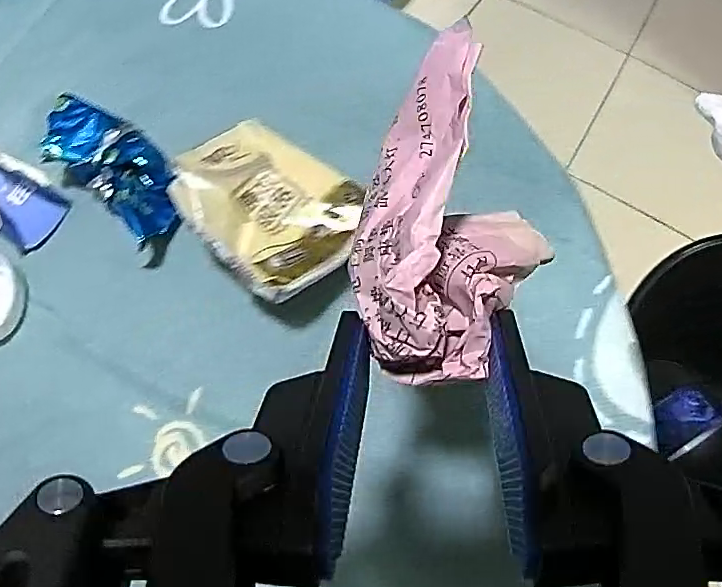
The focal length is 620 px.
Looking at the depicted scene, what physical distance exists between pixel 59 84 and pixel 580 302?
0.270 m

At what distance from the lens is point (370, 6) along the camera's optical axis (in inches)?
11.09

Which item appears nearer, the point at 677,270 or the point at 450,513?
the point at 450,513

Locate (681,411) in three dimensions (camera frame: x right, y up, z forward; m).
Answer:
(0.284, -0.117, 0.500)

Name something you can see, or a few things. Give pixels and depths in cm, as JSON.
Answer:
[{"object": "torn blue-and-brown wrapper", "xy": [5, 192], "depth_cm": 25.8}, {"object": "blue foil wrapper", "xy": [110, 172], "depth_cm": 23.5}, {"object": "round table", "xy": [110, 407], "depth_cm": 22.4}, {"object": "crumpled pink wrapper", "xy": [425, 237], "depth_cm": 10.6}, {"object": "beige packet", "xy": [270, 212], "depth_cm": 22.2}]

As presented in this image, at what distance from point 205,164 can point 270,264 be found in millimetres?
49

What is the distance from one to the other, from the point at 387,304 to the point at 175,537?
5.5 cm

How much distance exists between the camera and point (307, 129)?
0.258m

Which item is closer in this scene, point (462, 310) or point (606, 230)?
point (462, 310)

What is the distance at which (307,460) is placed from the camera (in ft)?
0.275

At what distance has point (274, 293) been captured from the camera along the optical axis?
0.663ft

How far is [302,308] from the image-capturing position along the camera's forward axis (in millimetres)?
231

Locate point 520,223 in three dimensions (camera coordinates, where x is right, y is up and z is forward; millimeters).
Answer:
(33, 14, 123)

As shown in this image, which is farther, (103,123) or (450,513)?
(103,123)

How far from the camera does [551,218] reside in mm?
235

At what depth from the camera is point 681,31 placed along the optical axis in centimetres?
97.2

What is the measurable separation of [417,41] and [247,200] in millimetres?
119

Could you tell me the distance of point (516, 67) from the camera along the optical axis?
3.164 feet
